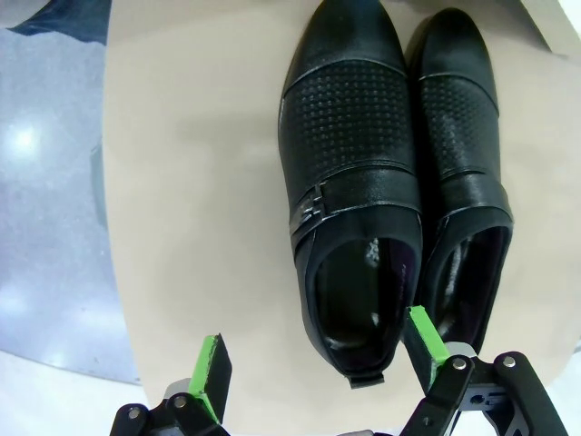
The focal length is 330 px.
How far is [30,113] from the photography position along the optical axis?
1.043 metres

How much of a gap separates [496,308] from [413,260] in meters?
0.222

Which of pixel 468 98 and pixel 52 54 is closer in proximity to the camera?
pixel 468 98

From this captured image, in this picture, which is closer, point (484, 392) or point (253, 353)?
point (484, 392)

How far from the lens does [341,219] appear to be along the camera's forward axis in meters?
0.171

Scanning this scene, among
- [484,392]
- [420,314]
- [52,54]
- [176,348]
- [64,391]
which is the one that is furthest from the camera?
[64,391]

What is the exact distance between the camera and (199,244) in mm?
269

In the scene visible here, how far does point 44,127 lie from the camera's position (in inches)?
42.16

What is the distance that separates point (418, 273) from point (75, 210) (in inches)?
55.59

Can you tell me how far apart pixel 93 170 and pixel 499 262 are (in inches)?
53.55

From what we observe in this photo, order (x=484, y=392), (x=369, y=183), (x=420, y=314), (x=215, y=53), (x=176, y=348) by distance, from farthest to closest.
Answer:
(x=176, y=348)
(x=215, y=53)
(x=369, y=183)
(x=420, y=314)
(x=484, y=392)

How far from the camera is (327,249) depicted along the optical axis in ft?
0.574

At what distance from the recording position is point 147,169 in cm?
24.9

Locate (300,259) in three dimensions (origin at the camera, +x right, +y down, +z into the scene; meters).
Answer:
(0.006, 0.022, 0.199)

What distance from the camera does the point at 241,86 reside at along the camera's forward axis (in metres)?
0.235

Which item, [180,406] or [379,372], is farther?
[379,372]

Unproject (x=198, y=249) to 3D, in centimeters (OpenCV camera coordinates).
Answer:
(-7.9, 2.2, 27.0)

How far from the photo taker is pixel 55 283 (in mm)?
1283

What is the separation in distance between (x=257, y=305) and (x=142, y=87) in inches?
8.30

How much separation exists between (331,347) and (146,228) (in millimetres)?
178

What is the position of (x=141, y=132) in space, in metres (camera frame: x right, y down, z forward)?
(-0.121, -0.074, 0.240)

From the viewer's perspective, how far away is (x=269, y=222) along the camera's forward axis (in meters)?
0.267

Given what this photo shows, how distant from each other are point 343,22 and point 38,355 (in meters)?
2.160
